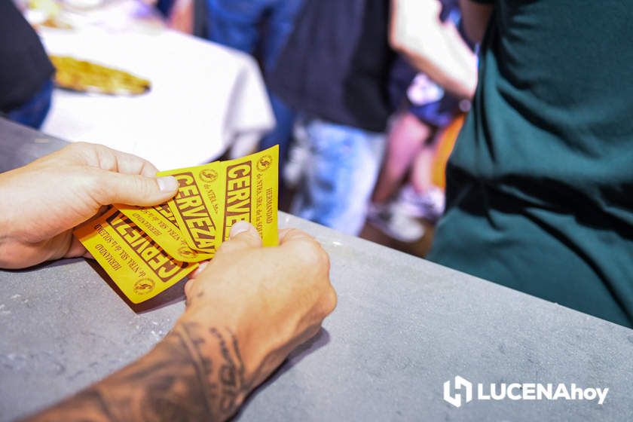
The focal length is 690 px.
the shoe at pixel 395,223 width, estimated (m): 0.10
